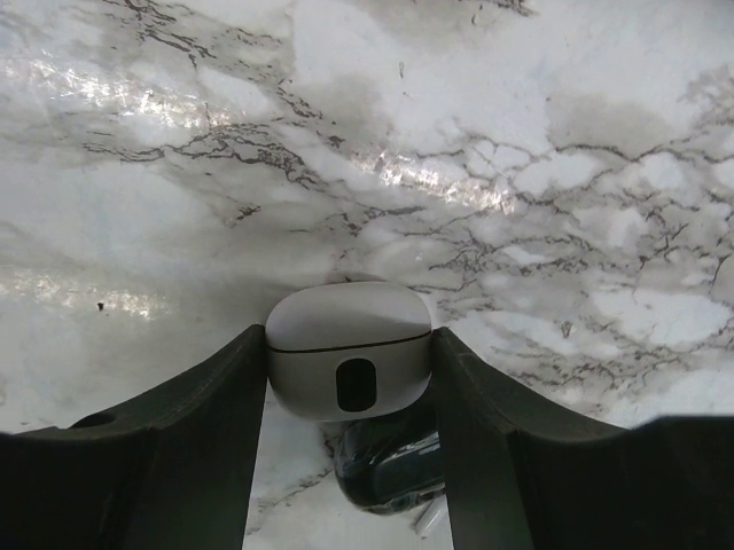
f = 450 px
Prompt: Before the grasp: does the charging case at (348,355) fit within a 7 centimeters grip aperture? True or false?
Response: True

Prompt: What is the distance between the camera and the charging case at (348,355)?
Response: 0.133 meters

